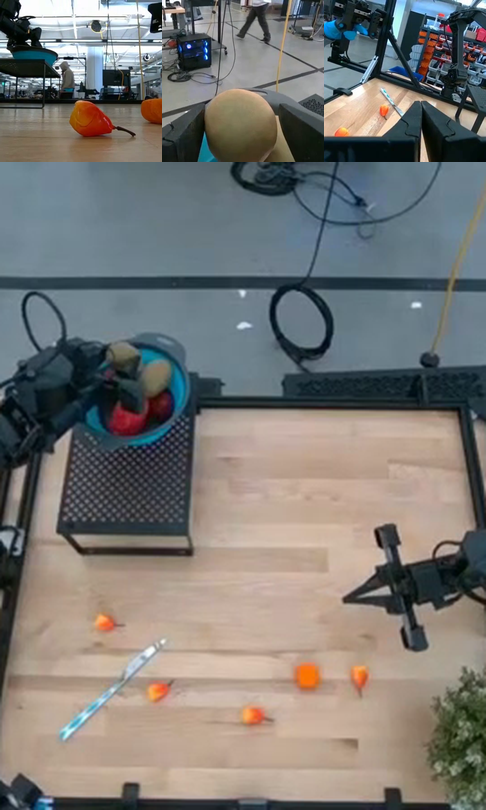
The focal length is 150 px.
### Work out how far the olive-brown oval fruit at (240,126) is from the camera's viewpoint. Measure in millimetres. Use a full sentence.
In this image, the depth of the olive-brown oval fruit at (240,126) is roughly 87 millimeters.

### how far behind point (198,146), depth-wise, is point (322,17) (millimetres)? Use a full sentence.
Behind point (198,146), at a greater camera distance, sits point (322,17), by 4410 millimeters.

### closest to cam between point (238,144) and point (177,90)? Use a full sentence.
Between point (238,144) and point (177,90), the one closer to the camera is point (238,144).

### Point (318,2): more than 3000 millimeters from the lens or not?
yes

